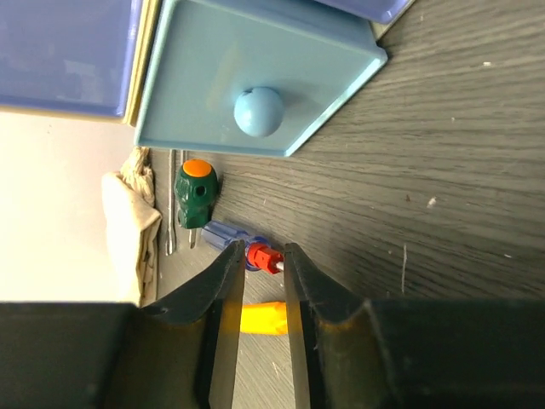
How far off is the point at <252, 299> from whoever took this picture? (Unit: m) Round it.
Looks like 0.22 meters.

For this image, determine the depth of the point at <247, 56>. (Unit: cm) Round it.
11 centimeters.

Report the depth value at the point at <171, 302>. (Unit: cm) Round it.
Estimated at 8 centimeters.

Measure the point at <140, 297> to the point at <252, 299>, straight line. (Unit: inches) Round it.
Around 13 inches, point to point.

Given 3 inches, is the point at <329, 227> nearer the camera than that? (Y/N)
N

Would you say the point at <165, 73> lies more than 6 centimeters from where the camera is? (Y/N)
Y

